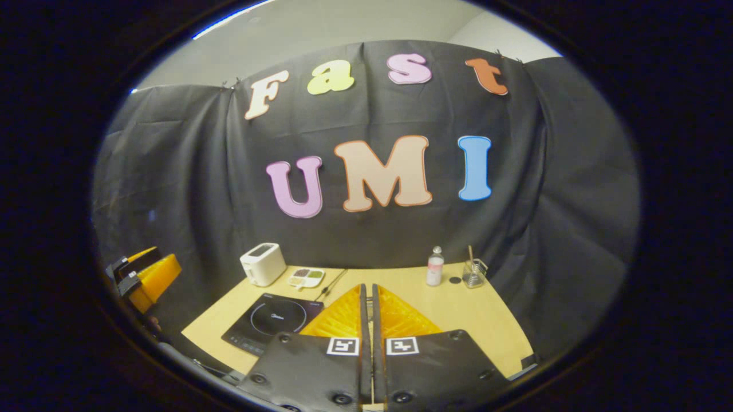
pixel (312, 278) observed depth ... 0.729 m
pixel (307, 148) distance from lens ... 0.742 m
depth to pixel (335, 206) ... 0.805 m
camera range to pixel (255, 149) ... 0.721 m
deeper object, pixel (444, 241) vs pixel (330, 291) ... pixel (444, 241)
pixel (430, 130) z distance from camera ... 0.682 m
